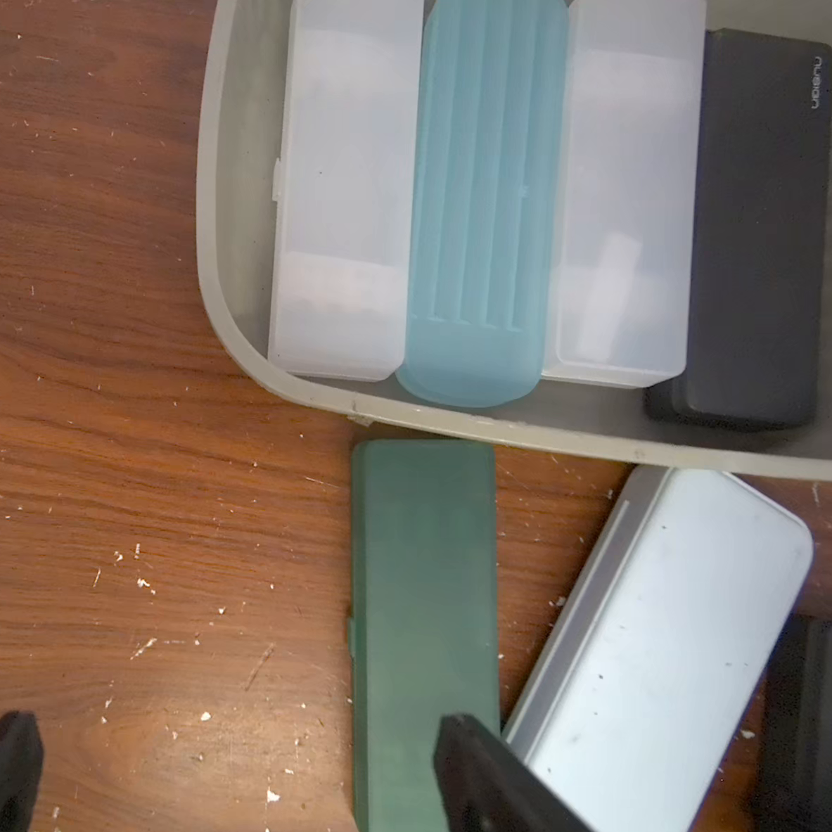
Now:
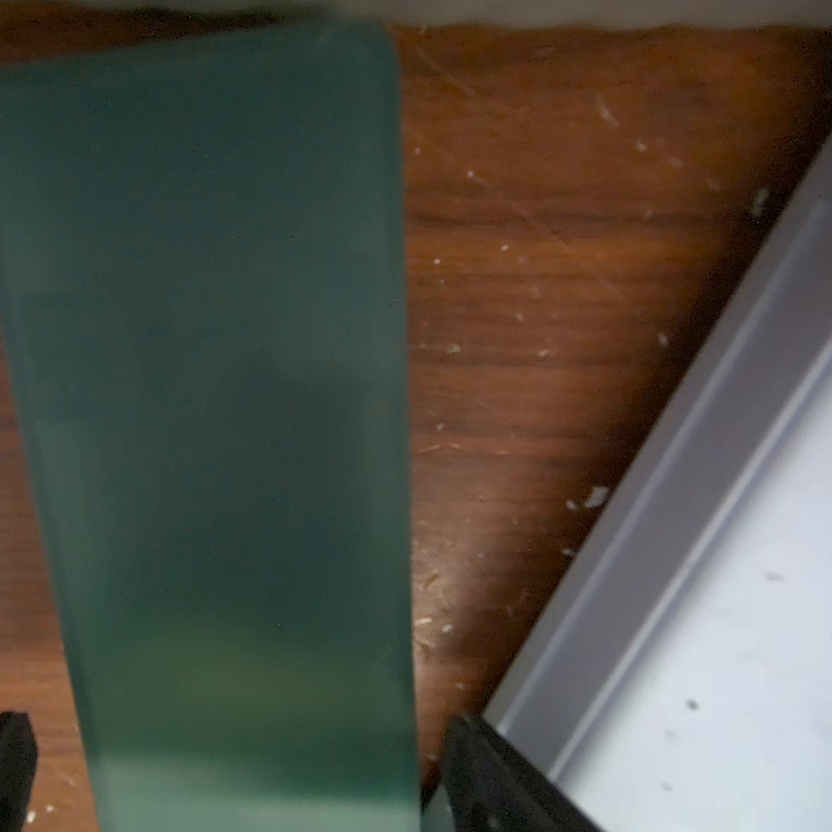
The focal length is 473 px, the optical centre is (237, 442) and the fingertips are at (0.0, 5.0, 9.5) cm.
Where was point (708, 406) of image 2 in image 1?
[597, 566]
